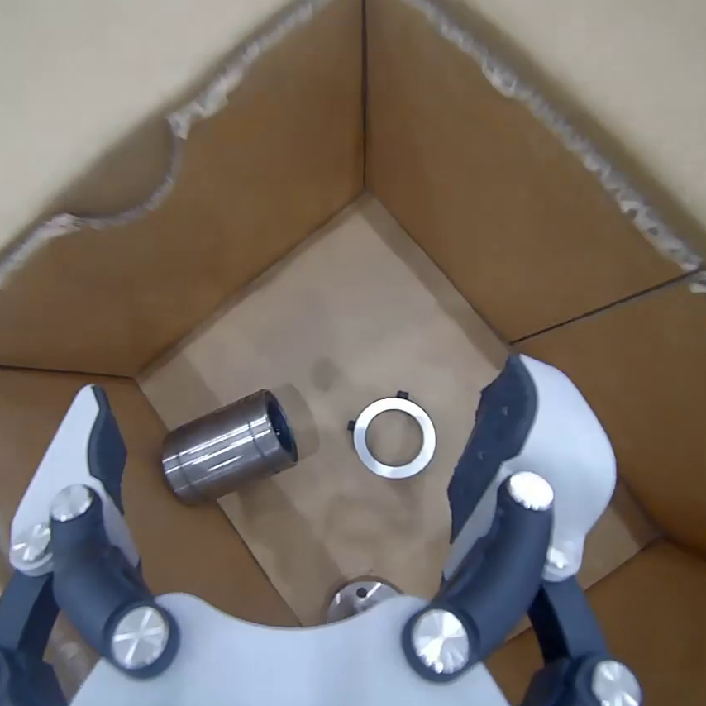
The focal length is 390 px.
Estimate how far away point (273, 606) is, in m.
0.246
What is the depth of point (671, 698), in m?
0.141
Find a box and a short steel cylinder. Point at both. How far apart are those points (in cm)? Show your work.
Box: pixel (493, 152), depth ≈ 14.9 cm
Short steel cylinder: pixel (229, 450), depth ≈ 22.2 cm
Gap across the image ≈ 17.6 cm
Depth gap = 22.2 − 14.9 = 7.3 cm
Distance = √(gap across the image² + depth gap²) = √(17.6² + 7.3²) = 19.1 cm
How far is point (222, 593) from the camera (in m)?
0.210
